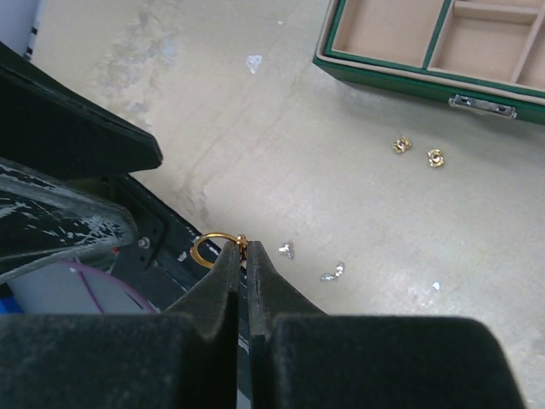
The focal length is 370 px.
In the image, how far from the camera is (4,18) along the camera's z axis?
1.639 feet

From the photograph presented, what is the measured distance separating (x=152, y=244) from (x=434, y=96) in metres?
0.316

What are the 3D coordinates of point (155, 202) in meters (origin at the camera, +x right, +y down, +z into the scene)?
(-0.136, -0.002, 0.422)

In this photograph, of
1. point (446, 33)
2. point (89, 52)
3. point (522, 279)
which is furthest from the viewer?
point (89, 52)

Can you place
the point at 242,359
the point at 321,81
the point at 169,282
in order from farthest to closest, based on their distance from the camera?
the point at 169,282, the point at 321,81, the point at 242,359

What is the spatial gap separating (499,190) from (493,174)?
0.013 metres

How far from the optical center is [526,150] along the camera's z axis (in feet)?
0.886

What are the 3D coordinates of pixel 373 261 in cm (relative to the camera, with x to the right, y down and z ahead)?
(8.6, 4.9, 32.5)

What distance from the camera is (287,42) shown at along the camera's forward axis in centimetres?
33.8

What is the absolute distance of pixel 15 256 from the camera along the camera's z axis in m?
0.117

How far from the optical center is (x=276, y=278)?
0.339 ft

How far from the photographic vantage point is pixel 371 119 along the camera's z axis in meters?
0.314

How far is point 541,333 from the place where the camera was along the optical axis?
0.277 m

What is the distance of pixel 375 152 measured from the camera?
1.033 ft

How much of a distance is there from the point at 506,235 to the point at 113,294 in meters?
0.426

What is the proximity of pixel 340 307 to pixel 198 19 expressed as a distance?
0.316m

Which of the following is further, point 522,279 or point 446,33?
point 522,279

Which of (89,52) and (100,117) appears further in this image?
(89,52)

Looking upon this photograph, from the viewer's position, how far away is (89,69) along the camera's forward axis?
0.454 metres

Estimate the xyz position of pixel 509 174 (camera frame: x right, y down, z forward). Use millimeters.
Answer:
(169, -21, 276)

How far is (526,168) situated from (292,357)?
0.981ft

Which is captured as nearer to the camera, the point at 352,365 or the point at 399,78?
the point at 352,365
